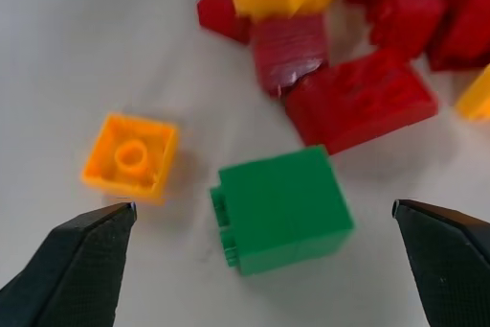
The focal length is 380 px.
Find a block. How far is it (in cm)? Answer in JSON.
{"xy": [280, 211], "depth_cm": 12.0}
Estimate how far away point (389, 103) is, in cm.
15.2
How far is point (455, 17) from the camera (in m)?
0.16
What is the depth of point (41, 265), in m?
0.07
